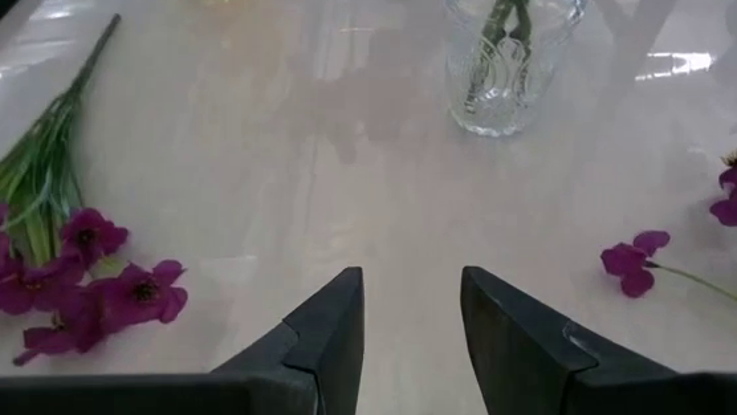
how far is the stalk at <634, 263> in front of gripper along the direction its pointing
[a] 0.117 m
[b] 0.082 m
[b] 0.082 m
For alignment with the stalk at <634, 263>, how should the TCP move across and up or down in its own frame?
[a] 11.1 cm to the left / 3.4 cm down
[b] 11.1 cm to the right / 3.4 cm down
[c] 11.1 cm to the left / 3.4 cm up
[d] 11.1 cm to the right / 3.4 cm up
[b] 11.1 cm to the right / 3.4 cm down
